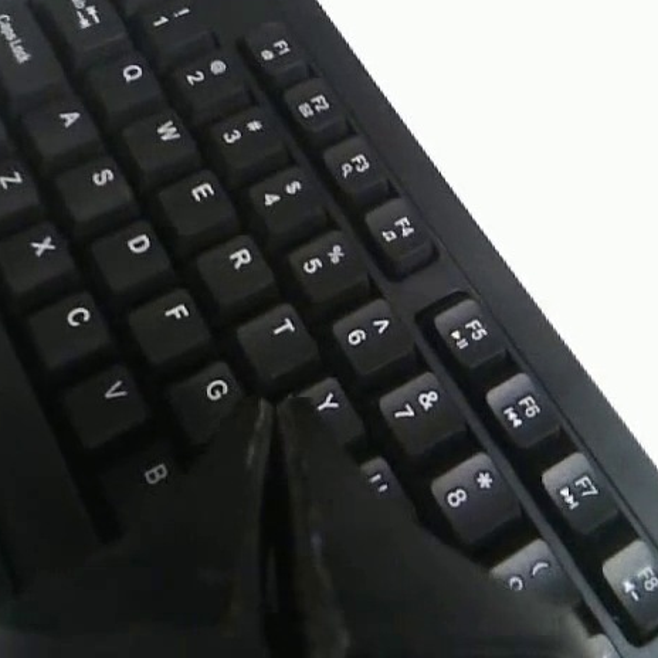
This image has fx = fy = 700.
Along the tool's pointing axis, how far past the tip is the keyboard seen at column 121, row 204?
Approx. 56mm

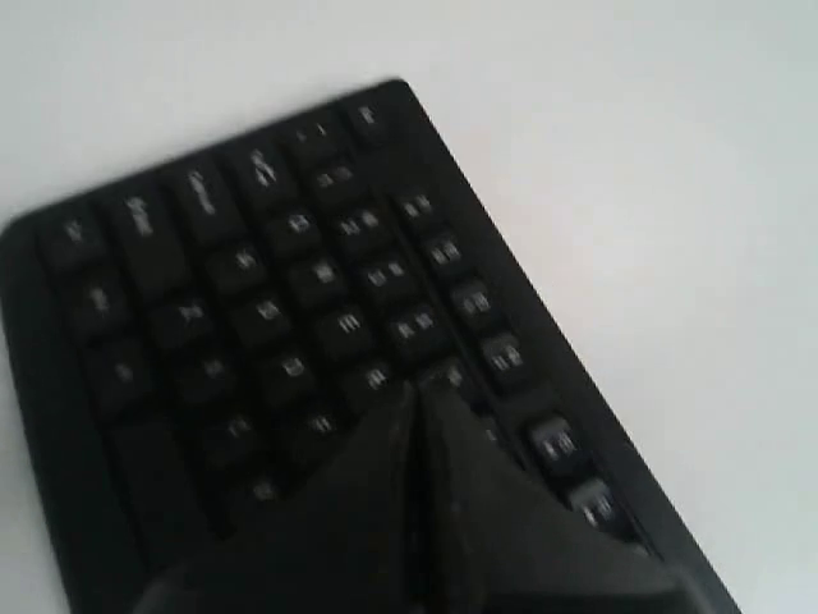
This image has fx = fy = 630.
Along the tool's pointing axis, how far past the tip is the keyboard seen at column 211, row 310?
Approx. 64mm

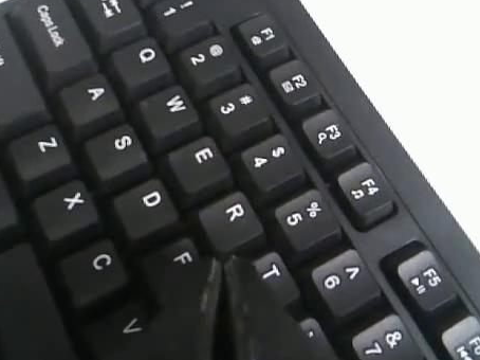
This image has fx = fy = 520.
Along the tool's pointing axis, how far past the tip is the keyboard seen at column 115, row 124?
Approx. 48mm

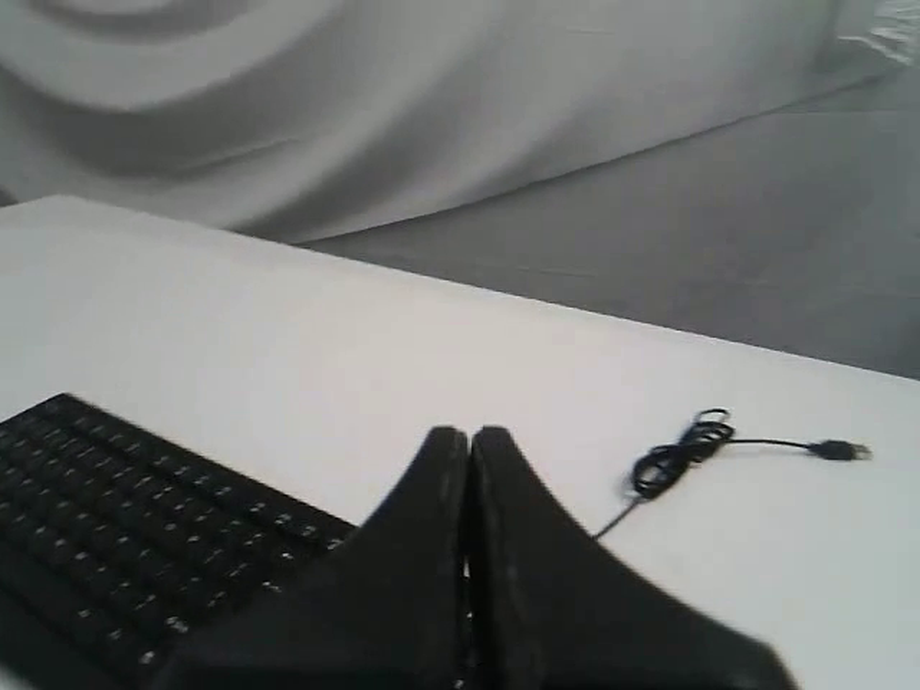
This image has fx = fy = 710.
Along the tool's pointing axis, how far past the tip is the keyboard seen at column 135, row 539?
Approx. 221mm

